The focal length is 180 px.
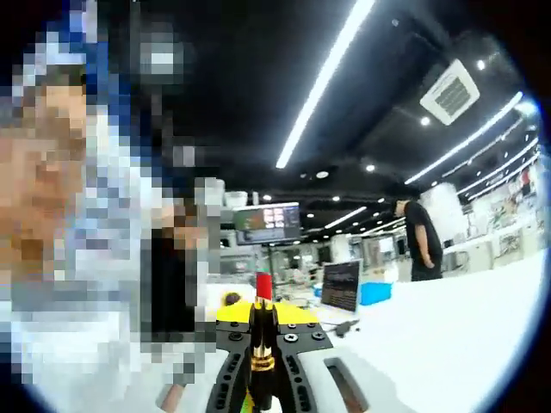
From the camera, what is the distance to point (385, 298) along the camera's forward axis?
708 millimetres

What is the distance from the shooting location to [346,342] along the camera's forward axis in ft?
1.308
